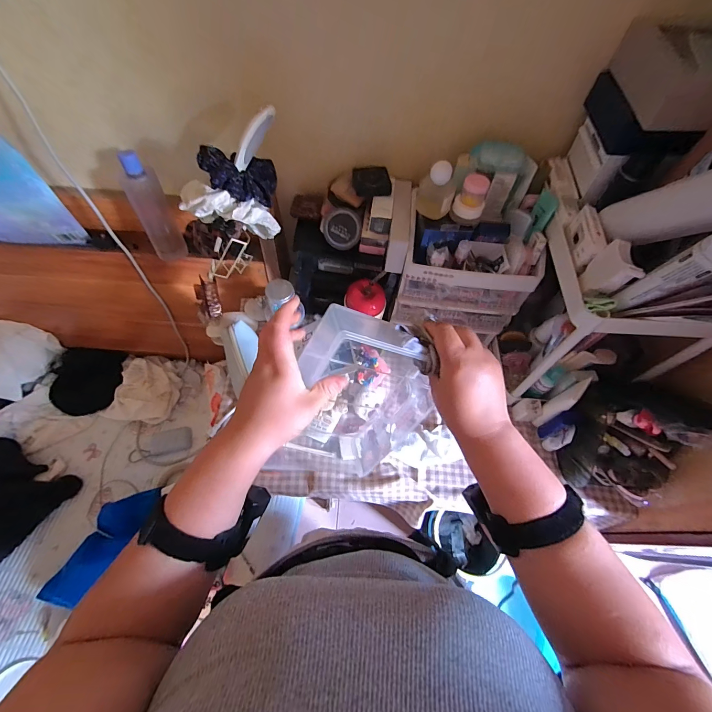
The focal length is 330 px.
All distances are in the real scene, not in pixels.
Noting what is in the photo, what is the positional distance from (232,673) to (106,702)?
7.4 cm

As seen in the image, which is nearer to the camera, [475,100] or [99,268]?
[475,100]

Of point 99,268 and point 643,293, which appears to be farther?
point 99,268

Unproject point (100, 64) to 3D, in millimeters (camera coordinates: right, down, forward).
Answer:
(-393, -449, 505)

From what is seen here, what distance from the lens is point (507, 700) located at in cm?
18.0

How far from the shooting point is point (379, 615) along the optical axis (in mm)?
220

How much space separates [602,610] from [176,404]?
3.391 feet

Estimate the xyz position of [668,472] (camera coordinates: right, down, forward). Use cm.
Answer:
(49.9, 18.6, 52.4)

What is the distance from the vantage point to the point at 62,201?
69.0cm

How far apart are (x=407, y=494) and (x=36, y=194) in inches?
36.87

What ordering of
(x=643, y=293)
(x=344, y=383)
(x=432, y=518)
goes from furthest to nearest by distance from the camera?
(x=432, y=518) > (x=643, y=293) > (x=344, y=383)

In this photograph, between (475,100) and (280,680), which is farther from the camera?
(475,100)

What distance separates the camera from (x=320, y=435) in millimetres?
637

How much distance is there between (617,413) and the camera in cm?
53.7

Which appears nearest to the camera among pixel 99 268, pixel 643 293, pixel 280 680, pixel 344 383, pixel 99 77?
pixel 280 680

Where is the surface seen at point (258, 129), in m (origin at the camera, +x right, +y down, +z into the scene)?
(-0.144, -0.336, 0.487)

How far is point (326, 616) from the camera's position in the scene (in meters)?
0.220

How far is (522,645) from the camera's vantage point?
224 millimetres

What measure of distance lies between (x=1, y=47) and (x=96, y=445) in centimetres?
86.7

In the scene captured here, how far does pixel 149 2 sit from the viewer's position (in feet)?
1.531

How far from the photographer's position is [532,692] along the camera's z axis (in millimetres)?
191

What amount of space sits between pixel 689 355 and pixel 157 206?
0.948 metres

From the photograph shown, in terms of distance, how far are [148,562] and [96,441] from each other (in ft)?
2.898
